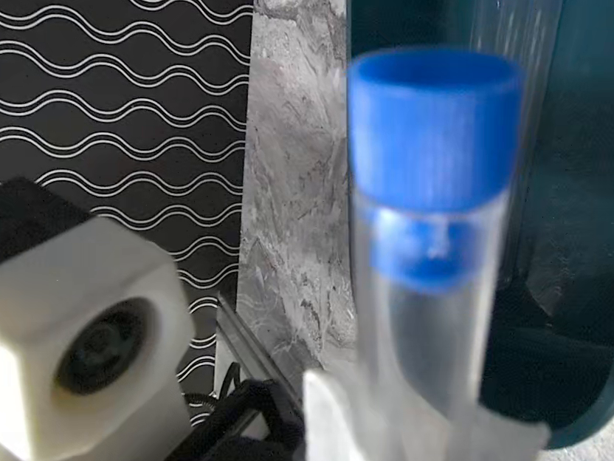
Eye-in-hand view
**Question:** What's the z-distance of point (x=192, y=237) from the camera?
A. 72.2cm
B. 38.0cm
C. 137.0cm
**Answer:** A

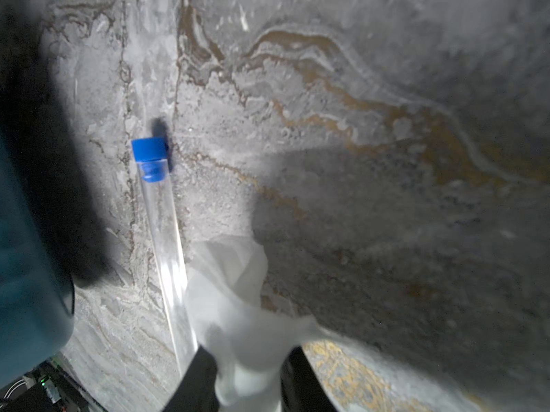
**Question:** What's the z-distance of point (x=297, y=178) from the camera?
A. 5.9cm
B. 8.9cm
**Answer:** B

